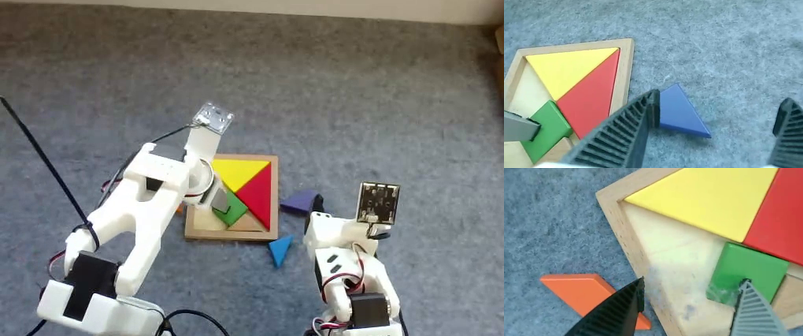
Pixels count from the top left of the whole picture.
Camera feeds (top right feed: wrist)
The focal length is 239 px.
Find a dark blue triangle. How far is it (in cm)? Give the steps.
Pixel: (679, 111)
Endpoints: (663, 128), (694, 108)
Apparent span = √((694 - 663)² + (128 - 108)²) = 37 px
Physical span ≈ 2.6 cm
Distance = focal length × physical span / apparent span = 239 × 2.6 / 37 = 16.8 cm
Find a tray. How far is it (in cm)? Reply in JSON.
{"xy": [626, 62], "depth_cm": 20.6}
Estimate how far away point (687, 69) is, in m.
0.200
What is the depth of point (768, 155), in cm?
15.5
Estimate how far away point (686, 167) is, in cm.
16.1
